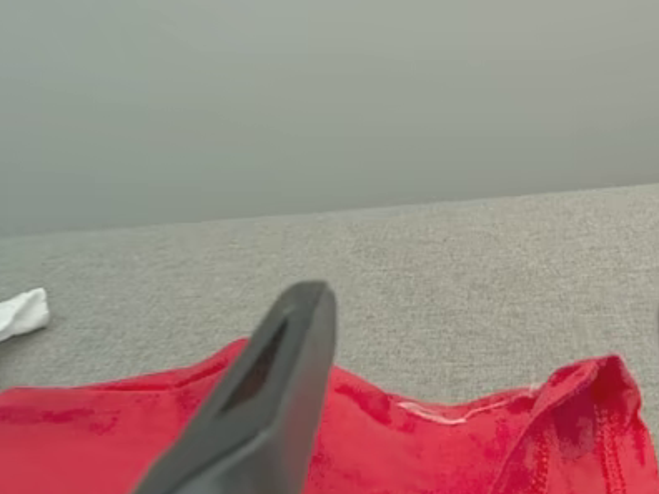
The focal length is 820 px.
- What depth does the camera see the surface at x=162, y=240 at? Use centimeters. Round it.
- 47 cm
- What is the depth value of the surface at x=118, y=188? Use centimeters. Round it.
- 76 cm
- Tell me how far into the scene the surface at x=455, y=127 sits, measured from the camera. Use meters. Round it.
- 0.64 m
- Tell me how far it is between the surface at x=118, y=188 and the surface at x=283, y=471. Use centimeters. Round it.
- 70 cm
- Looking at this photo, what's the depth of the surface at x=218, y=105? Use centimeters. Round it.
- 69 cm
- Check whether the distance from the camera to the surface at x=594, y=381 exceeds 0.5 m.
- No
